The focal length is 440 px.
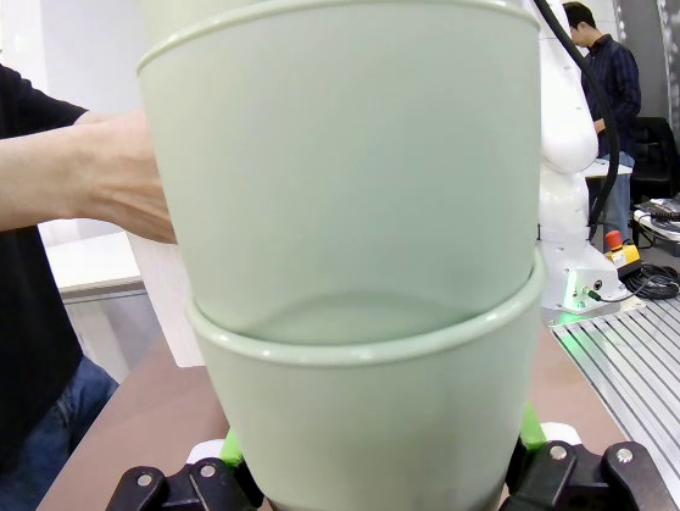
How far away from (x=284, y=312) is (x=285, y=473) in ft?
0.128

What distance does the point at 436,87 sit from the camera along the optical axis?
5.5 cm

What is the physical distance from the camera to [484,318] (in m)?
0.069

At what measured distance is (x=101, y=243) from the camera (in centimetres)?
141.0

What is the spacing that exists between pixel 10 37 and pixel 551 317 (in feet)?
7.876

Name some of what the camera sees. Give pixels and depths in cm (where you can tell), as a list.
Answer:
- slotted aluminium mounting plate (678, 364): 58.7 cm
- person (608, 84)

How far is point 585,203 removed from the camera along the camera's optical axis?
78.0 centimetres

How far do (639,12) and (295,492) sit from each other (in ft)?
13.736

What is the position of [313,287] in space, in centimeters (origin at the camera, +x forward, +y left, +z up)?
(6.4, 0.4, -0.5)

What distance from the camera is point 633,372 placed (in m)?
0.608

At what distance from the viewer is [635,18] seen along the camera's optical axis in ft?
9.059

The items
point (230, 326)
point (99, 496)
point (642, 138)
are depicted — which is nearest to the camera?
point (230, 326)

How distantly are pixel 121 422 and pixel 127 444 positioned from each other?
49 mm

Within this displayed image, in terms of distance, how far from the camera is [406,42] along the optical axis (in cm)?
5.2

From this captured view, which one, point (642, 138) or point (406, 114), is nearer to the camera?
point (406, 114)

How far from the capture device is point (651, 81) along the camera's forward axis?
2.795 m

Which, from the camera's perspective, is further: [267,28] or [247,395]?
[247,395]

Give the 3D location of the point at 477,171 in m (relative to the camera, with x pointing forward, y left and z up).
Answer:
(0.062, -0.020, 0.012)
